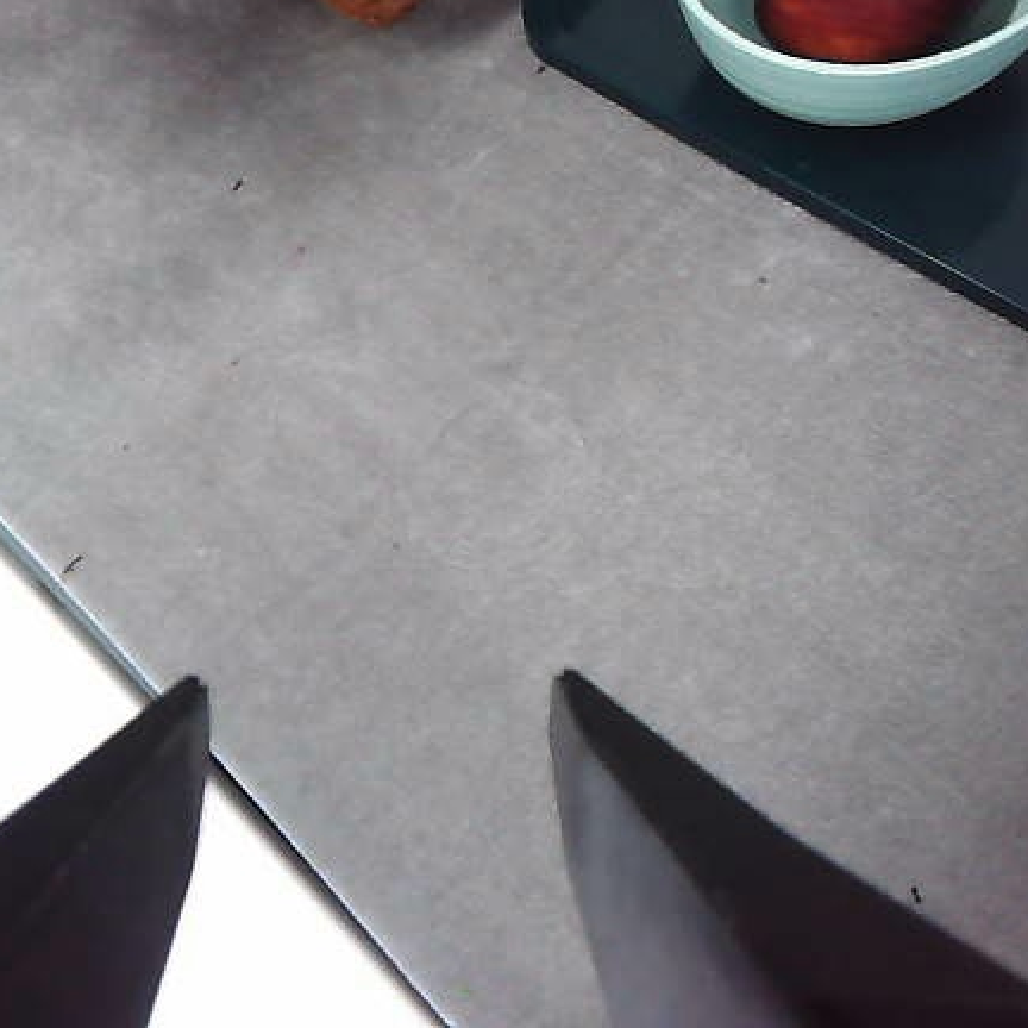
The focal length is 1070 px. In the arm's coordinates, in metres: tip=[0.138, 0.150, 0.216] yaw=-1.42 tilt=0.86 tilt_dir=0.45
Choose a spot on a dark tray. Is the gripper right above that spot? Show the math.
Dark tray: at (986, 193)
Going straight down, the gripper lands at: (606, 859)
Offset right in the picture: about 0.130 m
Offset up in the picture: about 0.188 m
Picture right, in the arm's axes = (cos(yaw), sin(yaw)) = (cos(-1.42), sin(-1.42)) = (0.150, -0.989)
Picture up, in the arm's axes = (-sin(yaw), cos(yaw)) = (0.989, 0.150)
Move = offset right * picture right + offset up * picture up = 0.130 * (0.150, -0.989) + 0.188 * (0.989, 0.150) = (0.205, -0.100) m
Target = tip + move = (0.138, 0.150) + (0.205, -0.100) = (0.343, 0.050) m
Distance to move = sqrt(0.205^2 + (-0.100)^2) = 0.228 m
Lined up (within 0.02 m)? 0.228 >= 0.02, so no
